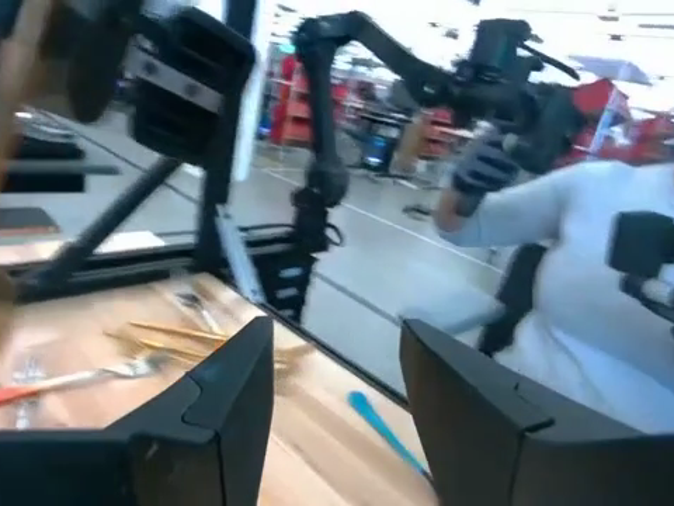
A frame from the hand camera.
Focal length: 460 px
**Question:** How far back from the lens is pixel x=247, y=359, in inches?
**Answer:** 3.1

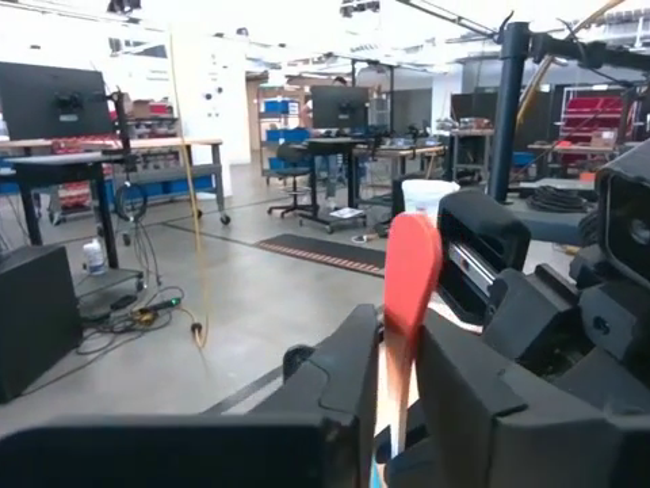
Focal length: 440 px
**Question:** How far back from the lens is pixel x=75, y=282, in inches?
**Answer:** 121.5

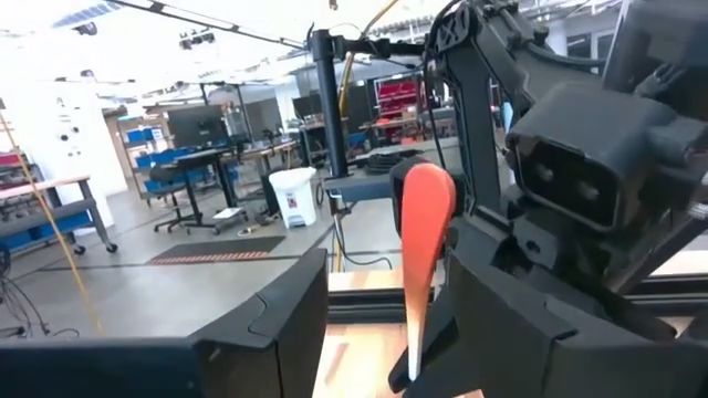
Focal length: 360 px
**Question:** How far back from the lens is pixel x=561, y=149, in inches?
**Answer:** 5.4

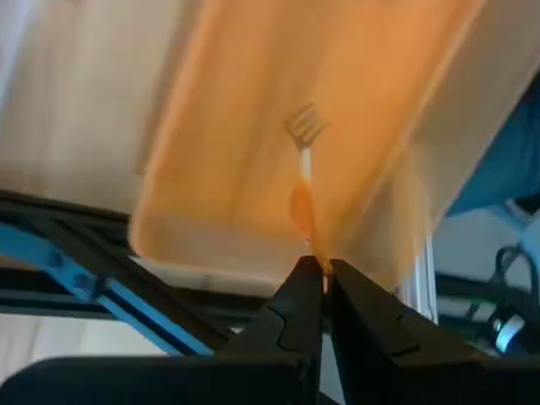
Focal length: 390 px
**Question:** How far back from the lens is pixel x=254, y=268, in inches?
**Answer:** 9.8

